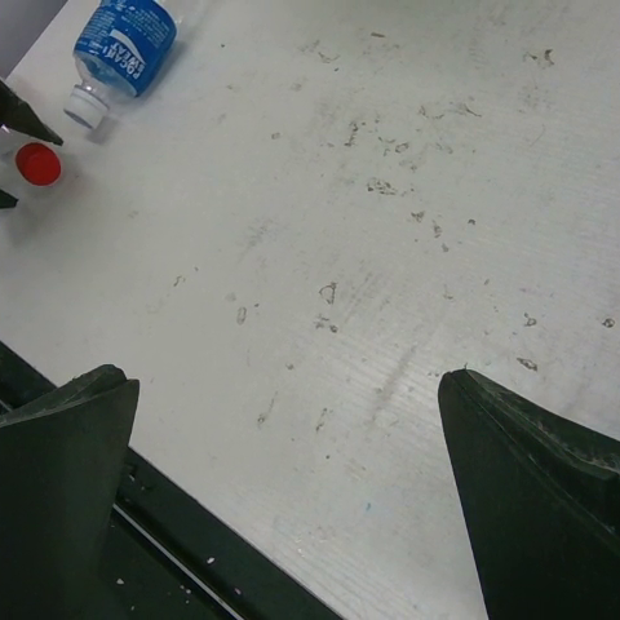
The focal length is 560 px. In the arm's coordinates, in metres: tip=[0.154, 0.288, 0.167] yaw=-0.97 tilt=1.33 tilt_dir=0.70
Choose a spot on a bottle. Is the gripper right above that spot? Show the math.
Bottle: pixel (128, 38)
Going straight down, the gripper lands at: (410, 471)
Offset right in the image ≈ -0.192 m
Offset up in the image ≈ 0.350 m
Image right, in the arm's axes = (cos(yaw), sin(yaw)) = (cos(-0.97), sin(-0.97)) = (0.565, -0.825)
Image up, in the arm's axes = (-sin(yaw), cos(yaw)) = (0.825, 0.565)
Move = offset right * image right + offset up * image up = -0.192 * (0.565, -0.825) + 0.350 * (0.825, 0.565) = (0.180, 0.356) m
New position = tip + move = (0.154, 0.288) + (0.180, 0.356) = (0.334, 0.644) m
Distance to move = sqrt(0.180^2 + 0.356^2) = 0.399 m
Lined up (within 0.02 m)? 0.399 >= 0.02, so no
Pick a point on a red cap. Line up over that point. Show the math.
Red cap: pixel (36, 160)
Going straight down, the gripper lands at: (410, 471)
Offset right in the image ≈ -0.283 m
Offset up in the image ≈ 0.263 m
Image right, in the arm's axes = (cos(yaw), sin(yaw)) = (cos(-0.97), sin(-0.97)) = (0.565, -0.825)
Image up, in the arm's axes = (-sin(yaw), cos(yaw)) = (0.825, 0.565)
Move = offset right * image right + offset up * image up = -0.283 * (0.565, -0.825) + 0.263 * (0.825, 0.565) = (0.057, 0.382) m
New position = tip + move = (0.154, 0.288) + (0.057, 0.382) = (0.211, 0.670) m
Distance to move = sqrt(0.057^2 + 0.382^2) = 0.386 m
Lined up before moving (within 0.02 m)? 0.386 >= 0.02, so no
